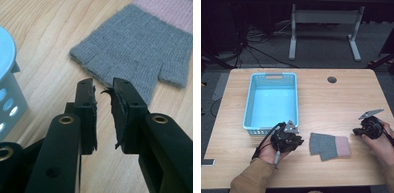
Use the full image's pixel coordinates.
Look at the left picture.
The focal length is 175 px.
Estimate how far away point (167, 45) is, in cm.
18.9
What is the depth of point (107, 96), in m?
0.166
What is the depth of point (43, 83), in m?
0.164
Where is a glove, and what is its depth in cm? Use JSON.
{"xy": [146, 48], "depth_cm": 18.4}
